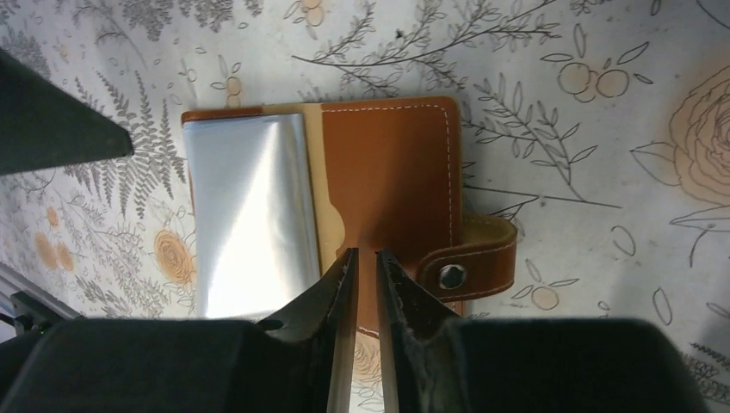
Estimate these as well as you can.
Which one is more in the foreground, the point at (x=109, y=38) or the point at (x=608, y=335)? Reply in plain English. Of the point at (x=109, y=38) and the point at (x=608, y=335), the shallower in depth is the point at (x=608, y=335).
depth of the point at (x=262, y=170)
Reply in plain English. The z-distance from the camera to the point at (x=262, y=170) is 0.165 m.
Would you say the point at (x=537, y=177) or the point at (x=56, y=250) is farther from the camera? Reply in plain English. Ranking the point at (x=537, y=177) and the point at (x=56, y=250) by depth, the farther comes out as the point at (x=56, y=250).
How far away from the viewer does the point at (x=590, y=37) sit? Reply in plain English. The point at (x=590, y=37) has a depth from the camera of 0.110 m.
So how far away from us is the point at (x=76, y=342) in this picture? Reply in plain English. Relative to the camera, the point at (x=76, y=342) sits at a depth of 0.033 m.
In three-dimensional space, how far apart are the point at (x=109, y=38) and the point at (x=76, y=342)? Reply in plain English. The distance of the point at (x=109, y=38) from the point at (x=76, y=342) is about 0.260 m.
